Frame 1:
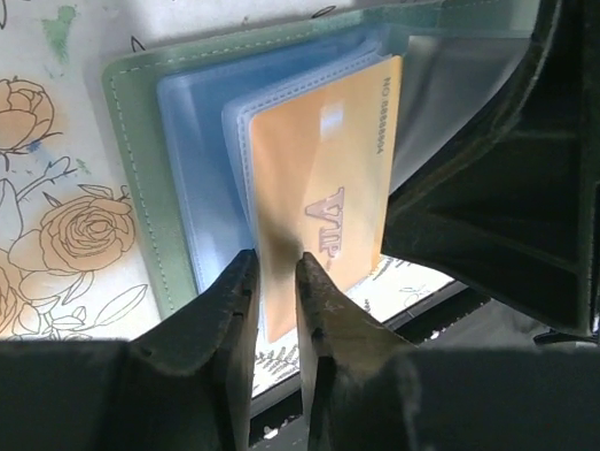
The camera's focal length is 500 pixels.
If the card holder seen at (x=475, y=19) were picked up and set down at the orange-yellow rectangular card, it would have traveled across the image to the left.
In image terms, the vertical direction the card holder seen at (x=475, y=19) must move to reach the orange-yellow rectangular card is down.
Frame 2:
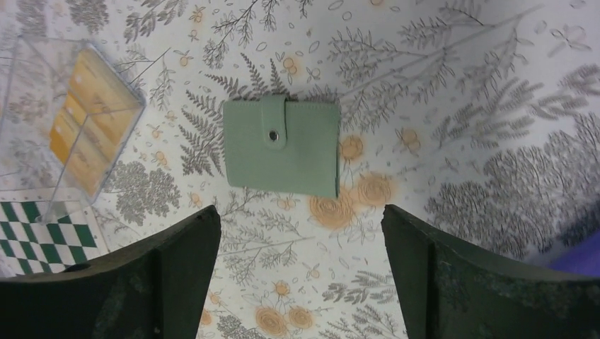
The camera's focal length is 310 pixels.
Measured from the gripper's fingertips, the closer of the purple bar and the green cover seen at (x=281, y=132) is the green cover.
